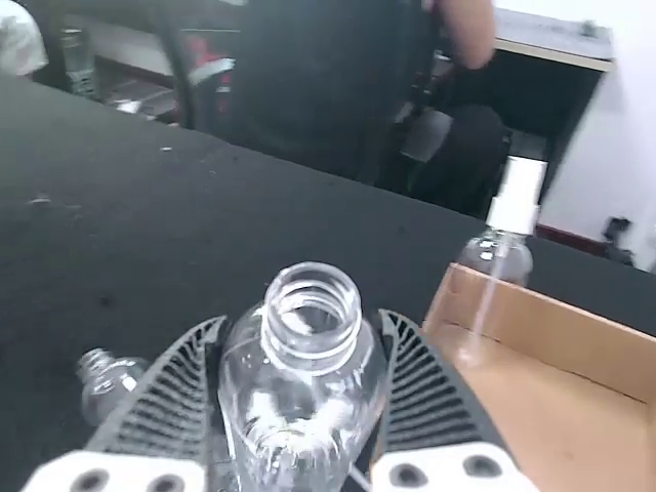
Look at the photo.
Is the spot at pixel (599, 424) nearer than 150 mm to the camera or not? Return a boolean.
False
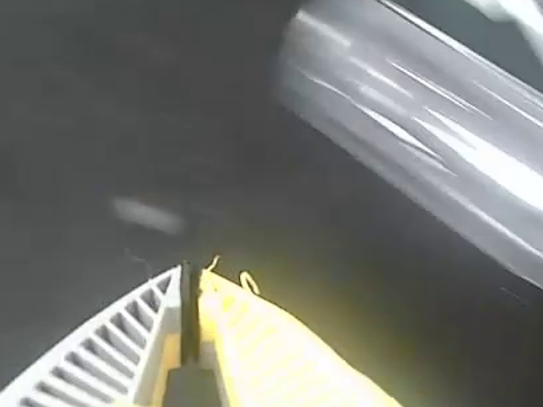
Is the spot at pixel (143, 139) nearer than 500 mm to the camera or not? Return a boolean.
True
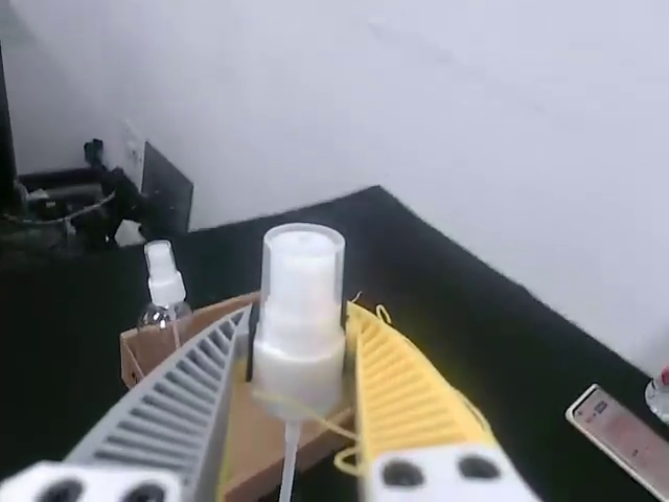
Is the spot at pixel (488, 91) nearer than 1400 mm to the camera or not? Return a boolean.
True
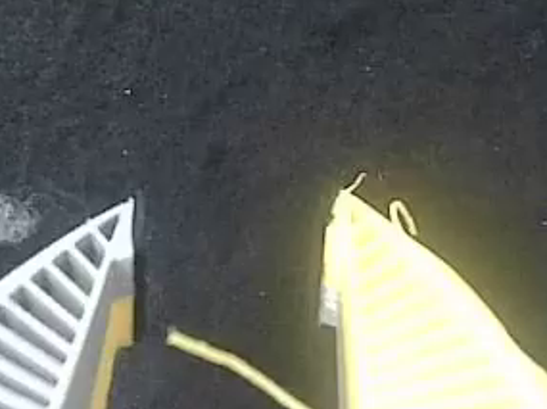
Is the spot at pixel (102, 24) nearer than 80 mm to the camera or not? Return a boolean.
False
